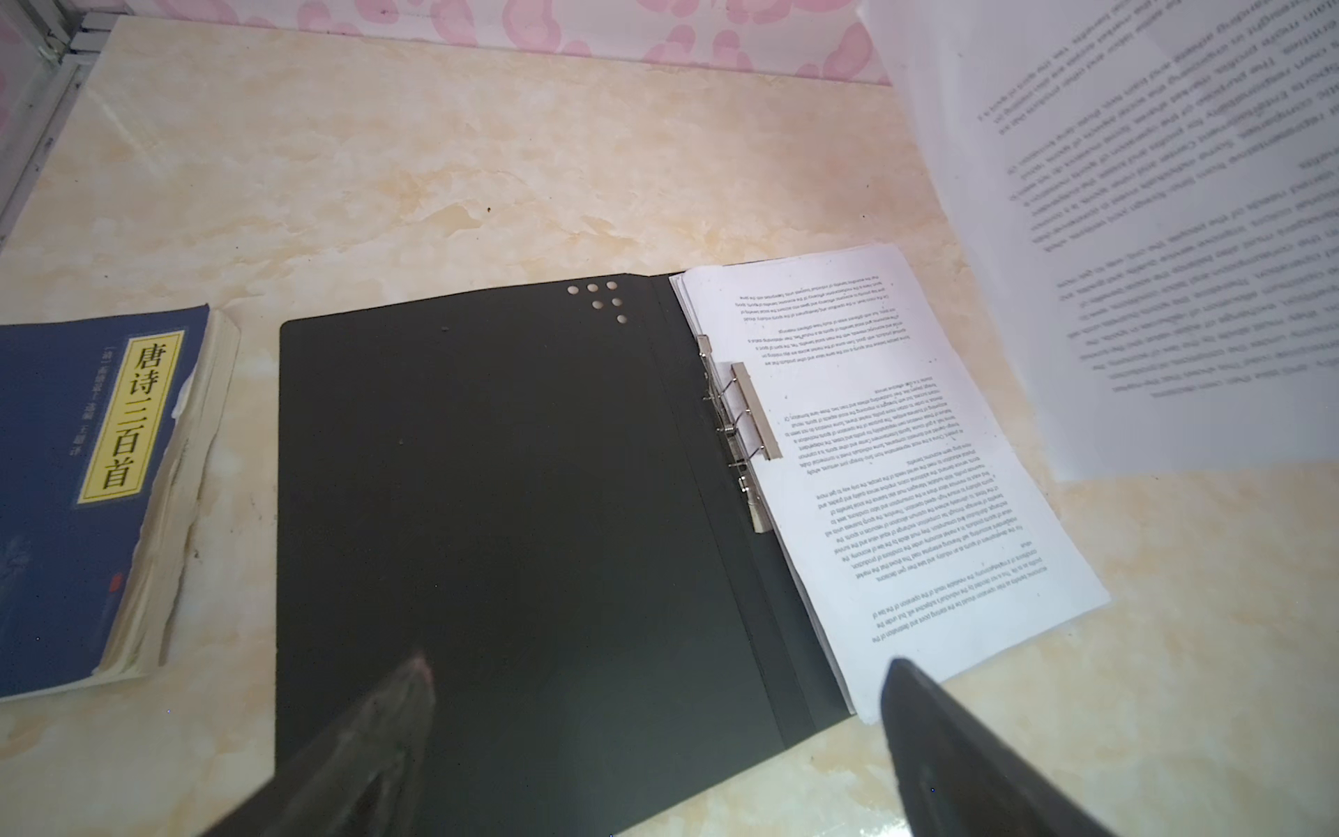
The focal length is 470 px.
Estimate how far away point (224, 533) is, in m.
0.247
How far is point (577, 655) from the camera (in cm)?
24.7
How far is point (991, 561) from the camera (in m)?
0.317
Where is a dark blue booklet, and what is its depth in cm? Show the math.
Location: (114, 388)
Edge pixels: (118, 316), (118, 678)
Size in pixels = 678 − 316 = 362 px
True size ≈ 18.8 cm
Depth = focal length × true size ÷ size in pixels = 470 × 18.8 ÷ 362 = 24.4 cm
